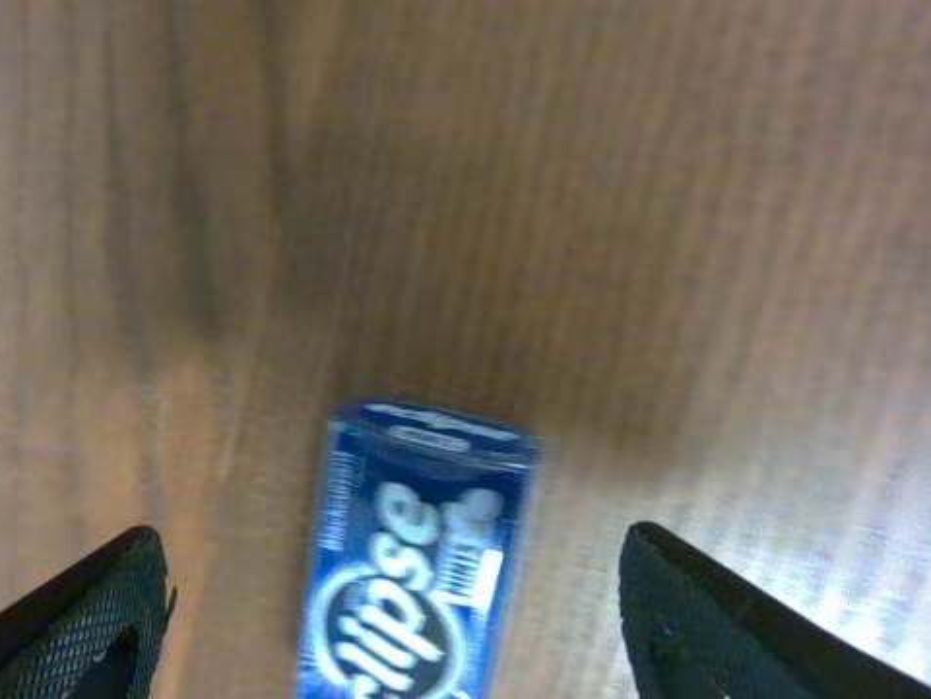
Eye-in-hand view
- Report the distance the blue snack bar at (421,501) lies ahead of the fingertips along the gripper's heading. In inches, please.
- about 0.7 inches
